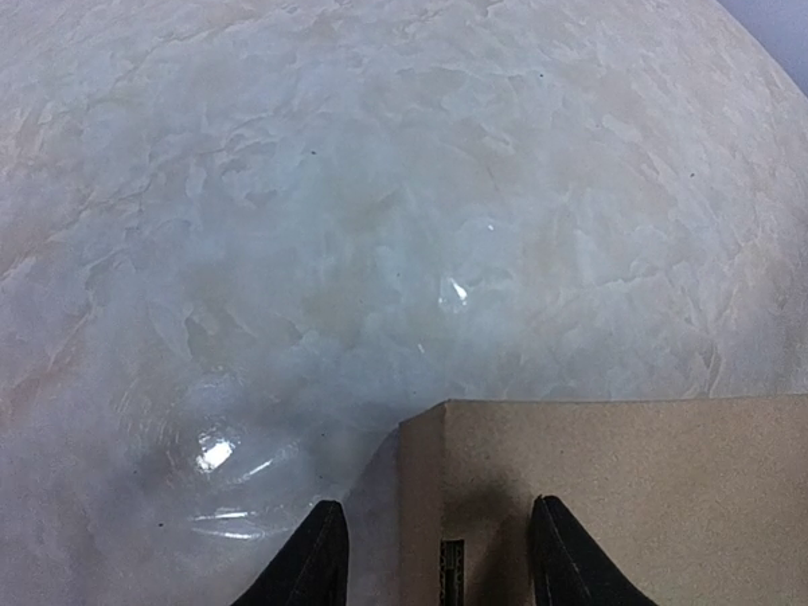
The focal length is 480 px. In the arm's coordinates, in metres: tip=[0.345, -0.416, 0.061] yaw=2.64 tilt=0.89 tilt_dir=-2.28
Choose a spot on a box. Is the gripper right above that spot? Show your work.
Box: at (721, 501)
Going straight down, the gripper lands at: (437, 519)
Offset right in the picture ≈ 0.082 m
Offset up in the picture ≈ -0.006 m (measured in the arm's xy plane; from this camera angle, the point appears above the landing spot)
Picture right, in the arm's axes = (cos(yaw), sin(yaw)) = (cos(2.64), sin(2.64)) = (-0.877, 0.481)
Picture up, in the arm's axes = (-sin(yaw), cos(yaw)) = (-0.481, -0.877)
Move = offset right × picture right + offset up × picture up = 0.082 × (-0.877, 0.481) + (-0.006) × (-0.481, -0.877) = (-0.069, 0.045) m
New position = tip + move = (0.345, -0.416) + (-0.069, 0.045) = (0.276, -0.371) m
Distance to move = √((-0.069)² + 0.045²) = 0.082 m
Lined up (within 0.02 m)? 0.082 ≥ 0.02, so no
